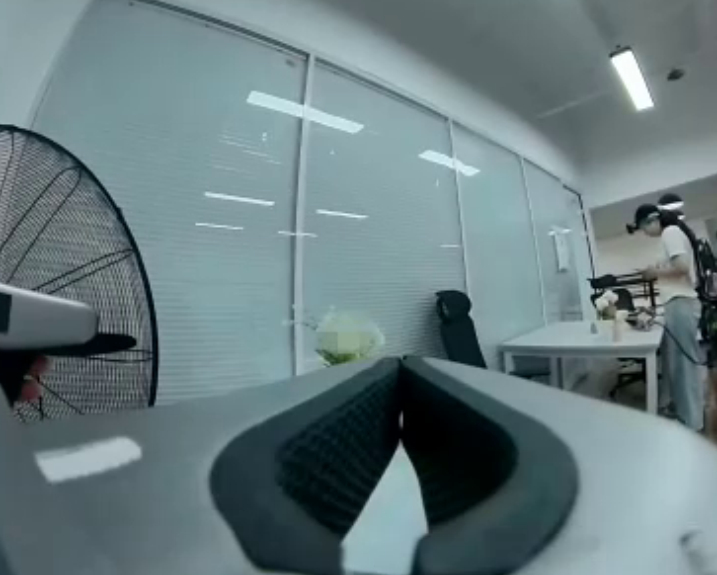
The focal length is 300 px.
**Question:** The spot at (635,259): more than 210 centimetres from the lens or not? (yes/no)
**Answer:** yes

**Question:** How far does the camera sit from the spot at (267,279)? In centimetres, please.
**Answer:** 117.1 centimetres

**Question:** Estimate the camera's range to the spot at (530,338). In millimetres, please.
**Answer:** 1936 millimetres

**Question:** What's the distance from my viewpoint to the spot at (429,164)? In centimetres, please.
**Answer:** 168.1 centimetres

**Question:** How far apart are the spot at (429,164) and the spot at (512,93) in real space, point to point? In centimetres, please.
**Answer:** 195.1 centimetres

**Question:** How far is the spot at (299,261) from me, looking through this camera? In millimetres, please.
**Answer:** 1232 millimetres

